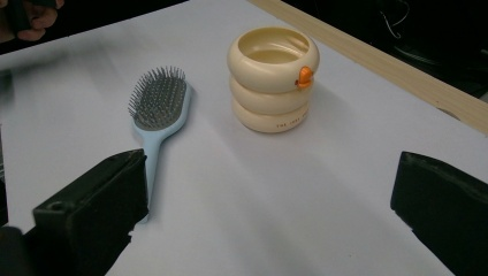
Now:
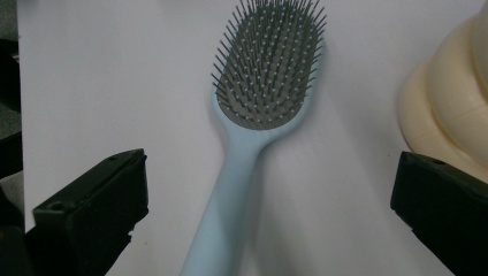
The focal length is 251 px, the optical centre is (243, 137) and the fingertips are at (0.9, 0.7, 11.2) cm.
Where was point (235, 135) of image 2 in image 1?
[145, 136]
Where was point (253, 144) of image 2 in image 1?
[156, 138]
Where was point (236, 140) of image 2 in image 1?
[146, 138]
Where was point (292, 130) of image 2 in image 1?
[179, 128]
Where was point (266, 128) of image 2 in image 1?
[162, 128]
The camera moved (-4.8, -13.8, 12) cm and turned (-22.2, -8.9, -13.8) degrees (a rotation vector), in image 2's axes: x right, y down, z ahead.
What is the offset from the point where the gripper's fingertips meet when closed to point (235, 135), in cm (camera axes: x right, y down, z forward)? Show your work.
Match in image 1: (145, 136)
Lens distortion: small
With the camera's turn undone = (145, 136) rotated by (22.2, 8.9, 13.8) degrees = (196, 16)
Shift in y = 16 - 135 = -119 px
Pixels from centre = 16 - 137 = -121 px
Depth = (focal length × move down - pixels from centre × move ahead) / shift = (251 × (-13.8) - (-121) × 12) / (-119) = (-3463.8 - (-1452)) / (-119) = -2011.8 / (-119) = 16.9 cm
Right of the camera = (x - centre x) × depth / focal length = (235 - 243) × 16.9 / 251 = -0.5 cm
Down from the camera = (y - centre y) × depth / focal length = (135 - 137) × 16.9 / 251 = -0.1 cm
From the fingertips = (right, down, depth) - fingertips = (-0.5, -0.1, 16.9) - (0.9, 0.7, 11.2) = (-1.4, -0.8, 5.7) cm
Between the fingers? no
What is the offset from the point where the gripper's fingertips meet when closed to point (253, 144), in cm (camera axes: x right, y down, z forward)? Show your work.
Match in image 1: (156, 138)
Lens distortion: small
With the camera's turn undone = (156, 138) rotated by (22.2, 8.9, 13.8) degrees = (207, 21)
Shift in y = 21 - 144 = -123 px
Pixels from centre = 21 - 137 = -116 px
Depth = (focal length × move down - pixels from centre × move ahead) / shift = (251 × (-13.8) - (-116) × 12) / (-123) = (-3463.8 - (-1392)) / (-123) = -2071.8 / (-123) = 16.8 cm
Right of the camera = (x - centre x) × depth / focal length = (253 - 243) × 16.8 / 251 = 0.7 cm
Down from the camera = (y - centre y) × depth / focal length = (144 - 137) × 16.8 / 251 = 0.5 cm
From the fingertips = (right, down, depth) - fingertips = (0.7, 0.5, 16.8) - (0.9, 0.7, 11.2) = (-0.2, -0.2, 5.6) cm
Between the fingers? no
